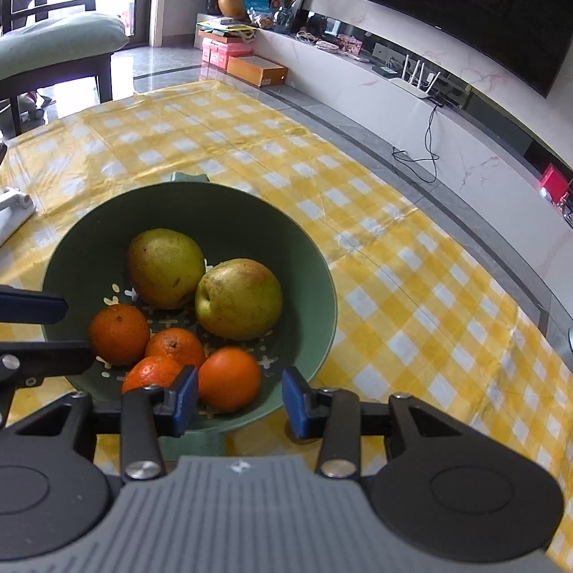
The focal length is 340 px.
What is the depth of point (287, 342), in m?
0.262
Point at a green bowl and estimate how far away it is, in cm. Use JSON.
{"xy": [230, 223], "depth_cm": 28.1}
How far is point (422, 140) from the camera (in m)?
1.314
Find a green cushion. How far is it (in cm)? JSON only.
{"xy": [87, 34], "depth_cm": 56.8}
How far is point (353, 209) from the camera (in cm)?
41.4
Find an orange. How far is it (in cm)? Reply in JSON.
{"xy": [230, 377], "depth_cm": 21.1}
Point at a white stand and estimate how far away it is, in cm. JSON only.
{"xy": [5, 212], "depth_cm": 32.0}
